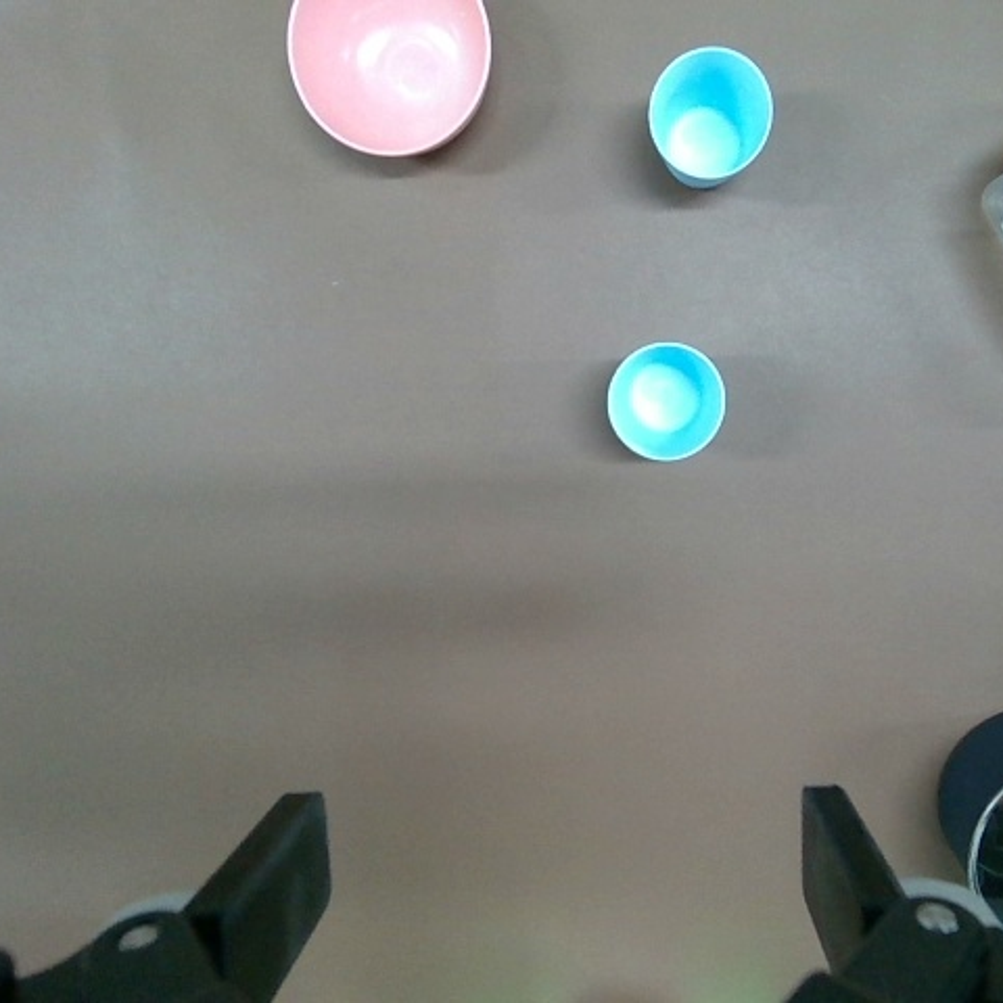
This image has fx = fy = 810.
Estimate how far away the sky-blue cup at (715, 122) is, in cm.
54.8
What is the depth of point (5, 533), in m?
0.651
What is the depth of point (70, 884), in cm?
70.5
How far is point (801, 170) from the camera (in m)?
0.576
